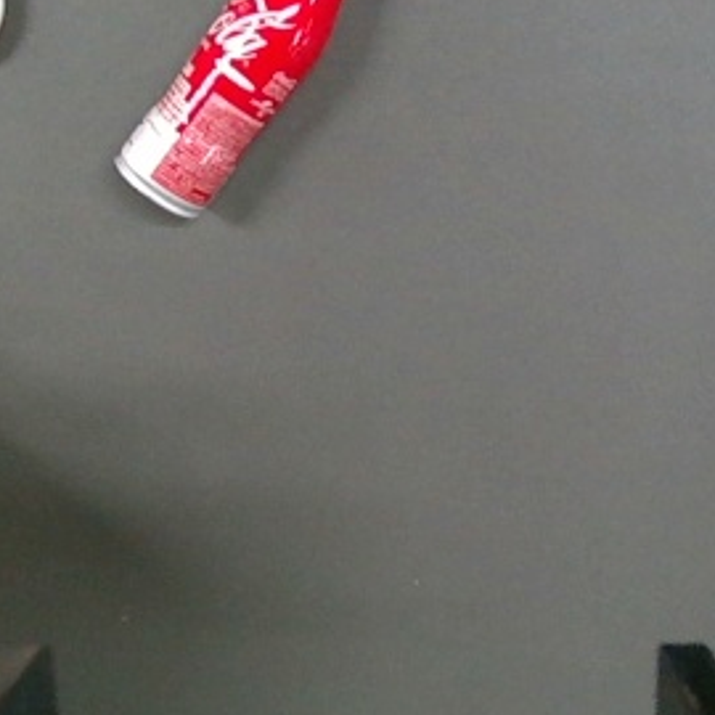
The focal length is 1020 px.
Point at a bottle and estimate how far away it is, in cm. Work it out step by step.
Pixel: (271, 33)
Endpoints: (220, 16), (303, 78)
Span in pixels = √((303 - 220)² + (78 - 16)²) = 104 px
Physical span ≈ 5.0 cm
Depth = focal length · physical span / span in pixels = 1020 · 5.0 / 104 = 49.0 cm
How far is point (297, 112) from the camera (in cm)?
55.9
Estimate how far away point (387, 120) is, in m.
0.56
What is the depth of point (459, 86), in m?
0.55
